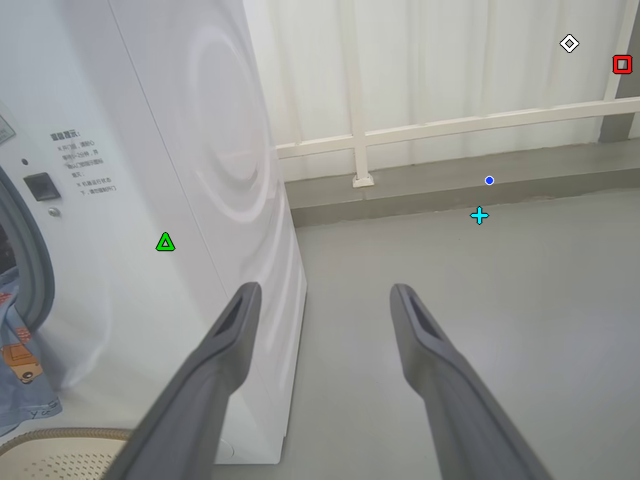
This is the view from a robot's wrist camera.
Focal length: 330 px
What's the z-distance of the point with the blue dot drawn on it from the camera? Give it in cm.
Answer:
109.0 cm
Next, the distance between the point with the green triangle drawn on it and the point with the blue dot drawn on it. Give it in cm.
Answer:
108.4 cm
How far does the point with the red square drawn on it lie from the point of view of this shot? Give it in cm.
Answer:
97.5 cm
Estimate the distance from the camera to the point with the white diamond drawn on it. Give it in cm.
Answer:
99.8 cm
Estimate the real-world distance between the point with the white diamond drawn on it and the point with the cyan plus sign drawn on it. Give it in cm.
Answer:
56.4 cm
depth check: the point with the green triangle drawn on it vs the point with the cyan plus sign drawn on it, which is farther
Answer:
the point with the cyan plus sign drawn on it
